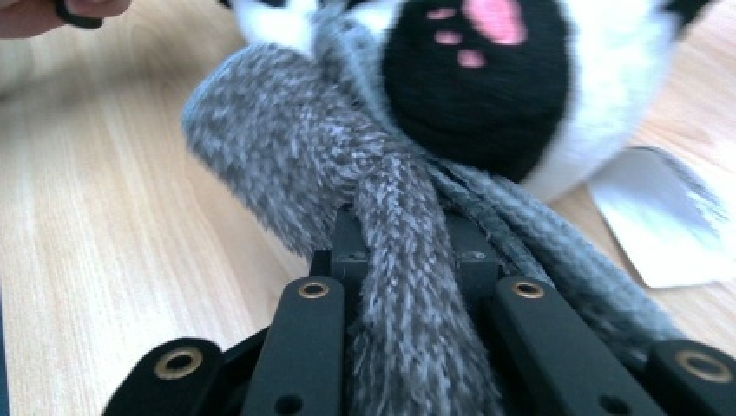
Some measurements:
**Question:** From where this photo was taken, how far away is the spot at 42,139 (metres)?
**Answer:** roughly 0.258 m

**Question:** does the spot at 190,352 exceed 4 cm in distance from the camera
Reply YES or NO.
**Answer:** YES

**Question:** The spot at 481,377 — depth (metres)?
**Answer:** roughly 0.064 m

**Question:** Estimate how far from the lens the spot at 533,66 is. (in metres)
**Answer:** roughly 0.112 m

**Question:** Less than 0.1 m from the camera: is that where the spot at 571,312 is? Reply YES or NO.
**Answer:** YES

